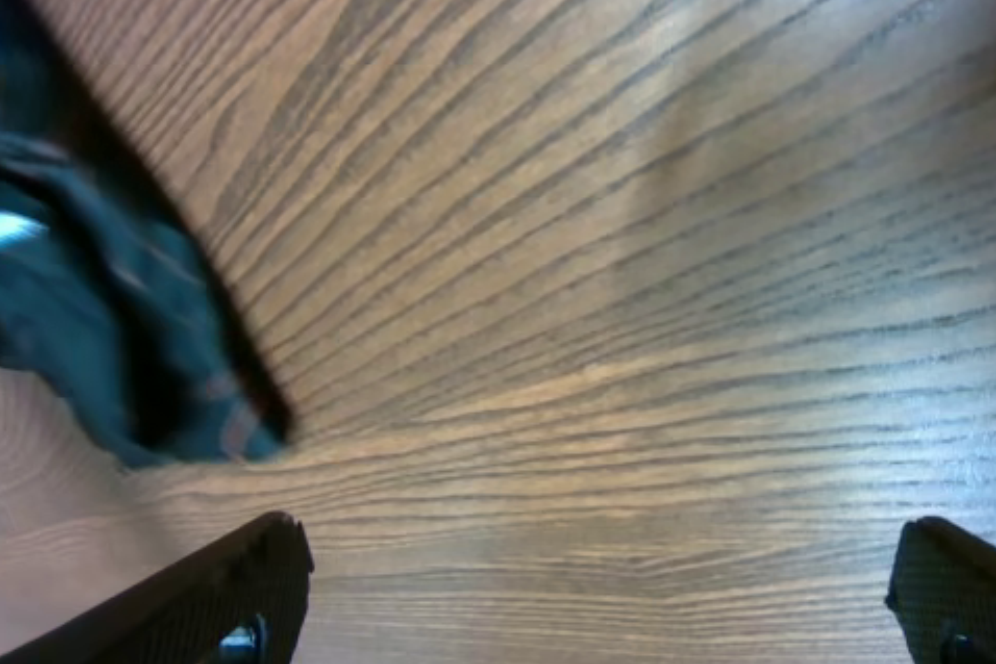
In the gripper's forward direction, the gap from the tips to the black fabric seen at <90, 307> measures 18.9 centimeters.
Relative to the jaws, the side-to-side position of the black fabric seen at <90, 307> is 22.2 centimeters to the left.
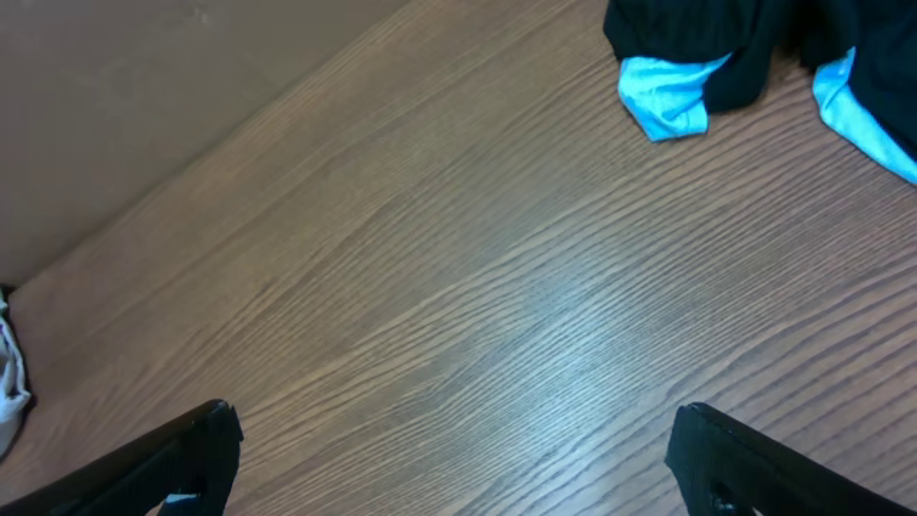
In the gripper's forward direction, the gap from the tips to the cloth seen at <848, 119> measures 28.8 centimeters.
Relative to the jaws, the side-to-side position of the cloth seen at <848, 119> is 29.5 centimeters to the right.
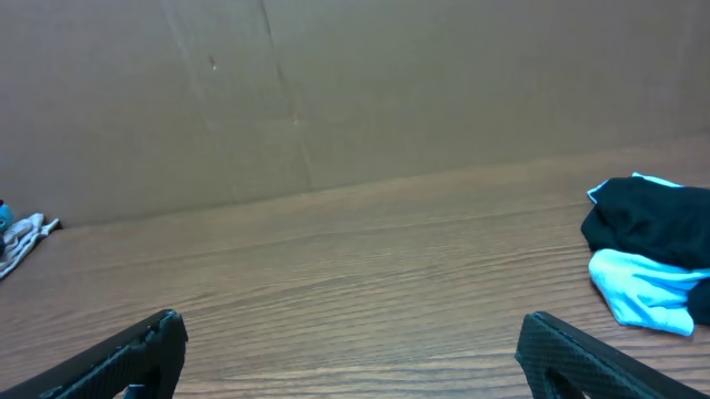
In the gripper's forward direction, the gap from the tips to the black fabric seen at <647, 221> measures 22.5 centimeters.
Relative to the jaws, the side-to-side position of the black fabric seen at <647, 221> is 27.6 centimeters to the right.
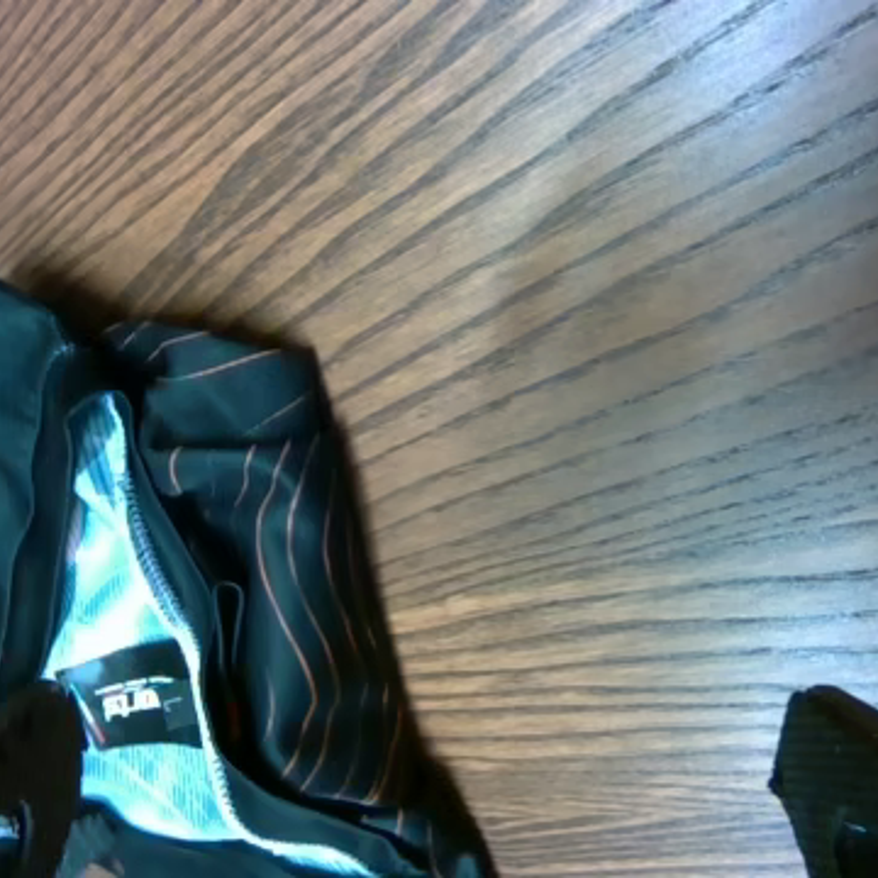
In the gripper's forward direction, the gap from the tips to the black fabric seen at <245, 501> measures 9.9 centimeters.
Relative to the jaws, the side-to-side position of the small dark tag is 8.6 centimeters to the left.
